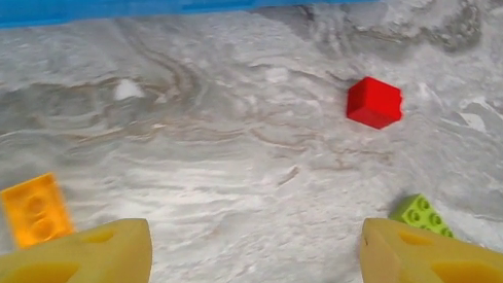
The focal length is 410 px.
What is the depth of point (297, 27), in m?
0.40
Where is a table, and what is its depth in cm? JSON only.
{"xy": [255, 151], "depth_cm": 33.4}
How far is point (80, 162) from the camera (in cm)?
28.4
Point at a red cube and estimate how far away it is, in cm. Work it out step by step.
Pixel: (373, 102)
Endpoints: (347, 93), (402, 113)
Apparent size = √((402 − 347)² + (113 − 93)²) = 59 px
Real size ≈ 5.4 cm
Distance = focal length × real size ÷ apparent size = 410 × 5.4 ÷ 59 = 37.5 cm
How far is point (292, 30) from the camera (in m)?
0.40
